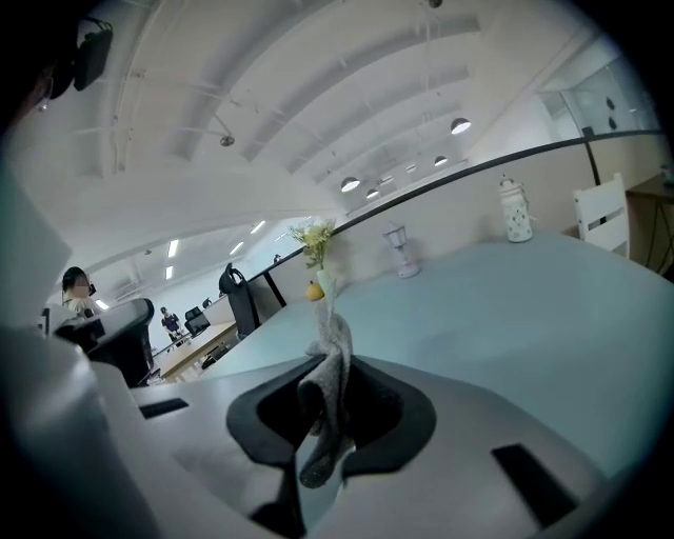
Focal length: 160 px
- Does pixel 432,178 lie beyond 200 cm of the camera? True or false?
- True
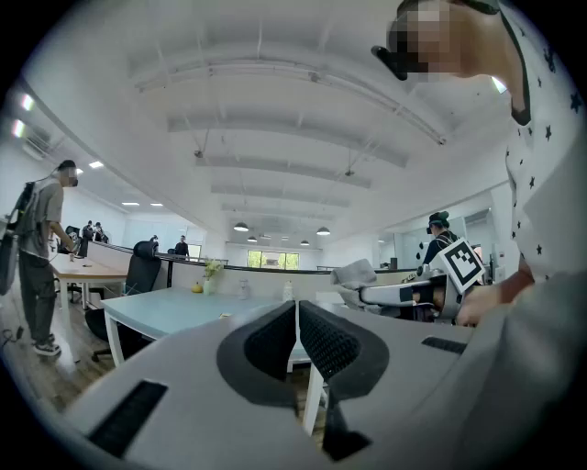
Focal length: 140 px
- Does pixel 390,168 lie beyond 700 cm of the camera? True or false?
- False
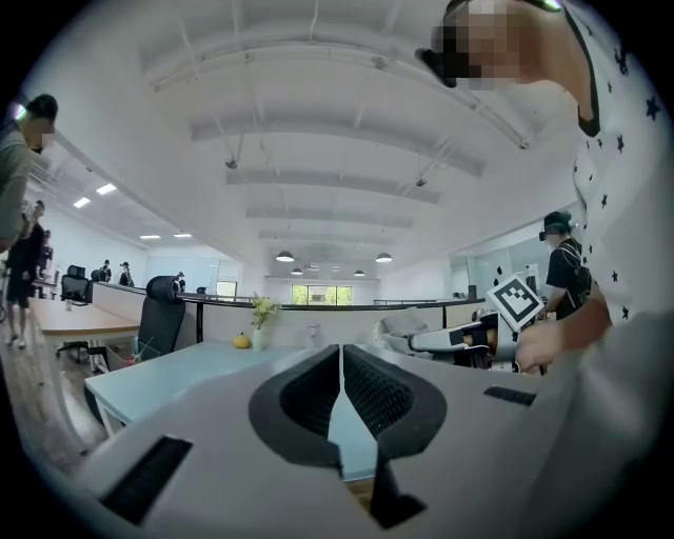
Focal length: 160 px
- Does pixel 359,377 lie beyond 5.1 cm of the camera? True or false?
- True
